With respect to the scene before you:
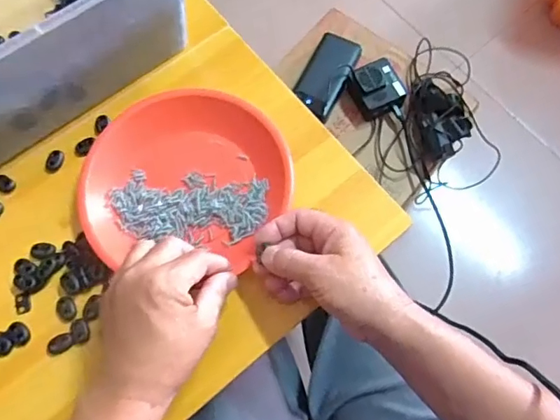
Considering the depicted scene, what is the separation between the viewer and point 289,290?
0.445 metres

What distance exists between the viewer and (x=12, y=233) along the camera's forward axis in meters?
0.494

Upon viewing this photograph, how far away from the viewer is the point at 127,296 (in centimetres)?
36.9

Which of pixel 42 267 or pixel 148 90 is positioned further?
pixel 148 90

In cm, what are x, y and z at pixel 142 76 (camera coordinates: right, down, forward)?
(-14.7, -14.4, 54.3)

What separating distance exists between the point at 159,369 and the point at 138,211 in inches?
6.95

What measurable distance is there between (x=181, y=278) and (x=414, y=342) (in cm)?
17.6

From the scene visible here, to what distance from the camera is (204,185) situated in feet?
1.617

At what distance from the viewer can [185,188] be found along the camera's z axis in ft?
1.616

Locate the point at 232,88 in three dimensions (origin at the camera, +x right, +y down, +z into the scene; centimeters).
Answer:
(-5.1, -13.2, 53.8)

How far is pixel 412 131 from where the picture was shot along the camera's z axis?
771 millimetres

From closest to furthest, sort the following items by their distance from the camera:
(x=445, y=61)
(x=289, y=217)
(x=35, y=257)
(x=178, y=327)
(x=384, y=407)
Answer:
(x=178, y=327), (x=289, y=217), (x=35, y=257), (x=384, y=407), (x=445, y=61)

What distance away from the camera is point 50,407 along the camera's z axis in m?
0.456

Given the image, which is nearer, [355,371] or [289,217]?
[289,217]

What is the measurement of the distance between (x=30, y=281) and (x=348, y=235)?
28.8 centimetres

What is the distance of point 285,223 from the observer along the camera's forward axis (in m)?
0.436

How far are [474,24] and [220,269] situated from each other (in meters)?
1.012

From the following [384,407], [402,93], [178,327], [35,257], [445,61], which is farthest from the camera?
[445,61]

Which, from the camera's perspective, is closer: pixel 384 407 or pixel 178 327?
pixel 178 327

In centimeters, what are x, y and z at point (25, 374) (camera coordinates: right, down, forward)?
(-21.9, 14.2, 45.9)

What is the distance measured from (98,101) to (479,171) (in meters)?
0.692

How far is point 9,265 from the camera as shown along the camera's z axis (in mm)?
482

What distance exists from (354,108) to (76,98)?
0.448 meters
